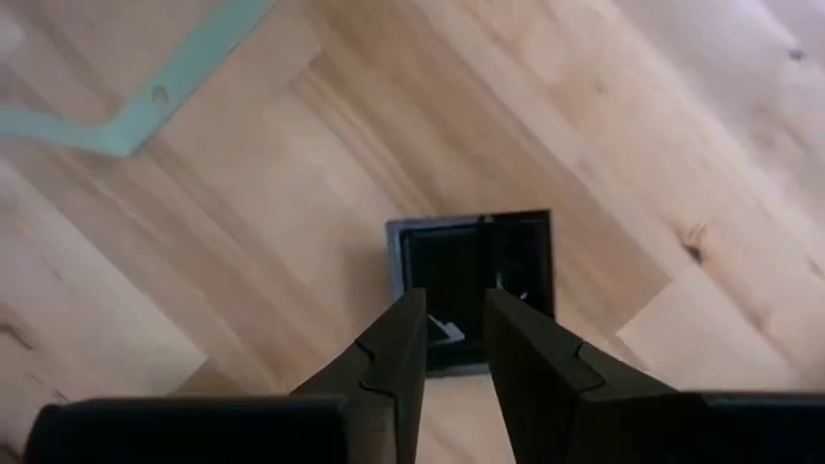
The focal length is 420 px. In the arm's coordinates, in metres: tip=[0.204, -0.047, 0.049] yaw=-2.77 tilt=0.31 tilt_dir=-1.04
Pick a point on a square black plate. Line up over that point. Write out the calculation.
Square black plate: pixel (473, 286)
Going straight down, the gripper lands at: (454, 276)
Gap right in the picture ≈ 0.007 m
Gap up in the picture ≈ -0.004 m
Picture right, in the arm's axes = (cos(yaw), sin(yaw)) = (cos(-2.77), sin(-2.77)) = (-0.932, -0.363)
Picture up, in the arm's axes = (-sin(yaw), cos(yaw)) = (0.363, -0.932)
Move = gap right * picture right + gap up * picture up = 0.007 * (-0.932, -0.363) + (-0.004) * (0.363, -0.932) = (-0.008, 0.001) m
Target = tip + move = (0.204, -0.047) + (-0.008, 0.001) = (0.196, -0.046) m
Length of the move = sqrt((-0.008)^2 + 0.001^2) = 0.008 m
Lined up before the move (within 0.02 m)? 0.008 < 0.02, so yes
